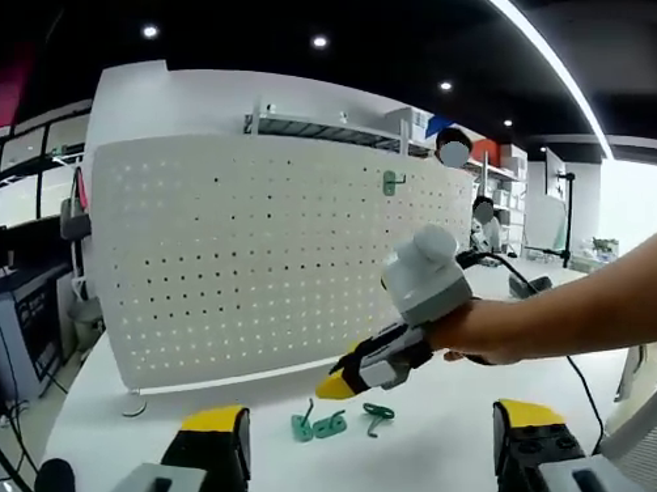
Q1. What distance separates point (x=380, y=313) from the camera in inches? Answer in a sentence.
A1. The distance from the camera to point (x=380, y=313) comes out to 19.5 inches.

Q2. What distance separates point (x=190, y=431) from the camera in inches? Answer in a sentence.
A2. The distance from the camera to point (x=190, y=431) comes out to 3.0 inches.

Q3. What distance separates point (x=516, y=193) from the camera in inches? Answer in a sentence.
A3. The distance from the camera to point (x=516, y=193) comes out to 159.1 inches.

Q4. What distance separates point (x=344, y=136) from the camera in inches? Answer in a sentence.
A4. The distance from the camera to point (x=344, y=136) comes out to 108.8 inches.

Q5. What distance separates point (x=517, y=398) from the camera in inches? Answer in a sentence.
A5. The distance from the camera to point (x=517, y=398) comes out to 12.0 inches.

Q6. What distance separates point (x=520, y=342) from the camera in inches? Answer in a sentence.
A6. The distance from the camera to point (x=520, y=342) comes out to 7.0 inches.

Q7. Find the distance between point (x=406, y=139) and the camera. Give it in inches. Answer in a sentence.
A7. The camera sees point (x=406, y=139) at a depth of 104.0 inches.

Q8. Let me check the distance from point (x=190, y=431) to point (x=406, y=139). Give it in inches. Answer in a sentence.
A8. Point (x=190, y=431) and point (x=406, y=139) sit about 115.9 inches from each other.

